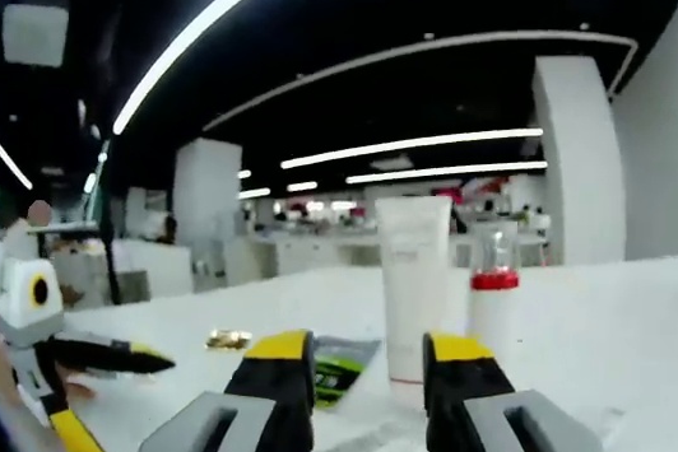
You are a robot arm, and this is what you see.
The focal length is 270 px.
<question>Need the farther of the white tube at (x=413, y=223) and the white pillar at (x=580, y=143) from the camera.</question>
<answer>the white pillar</answer>
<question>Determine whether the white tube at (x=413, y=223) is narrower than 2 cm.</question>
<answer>no</answer>
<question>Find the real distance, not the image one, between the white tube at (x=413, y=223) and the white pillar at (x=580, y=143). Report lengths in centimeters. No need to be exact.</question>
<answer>250 cm</answer>
